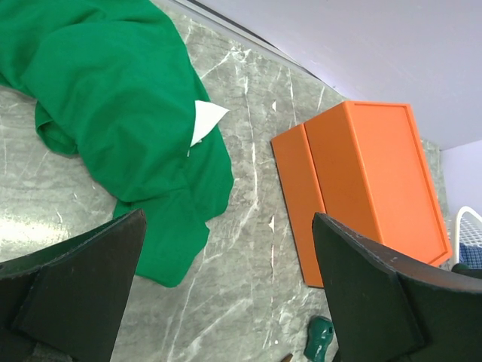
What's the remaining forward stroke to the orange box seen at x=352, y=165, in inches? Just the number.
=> 6.3
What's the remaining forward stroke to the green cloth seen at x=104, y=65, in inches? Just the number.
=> 7.6
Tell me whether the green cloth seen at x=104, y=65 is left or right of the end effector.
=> left
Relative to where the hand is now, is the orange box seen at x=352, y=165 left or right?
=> right
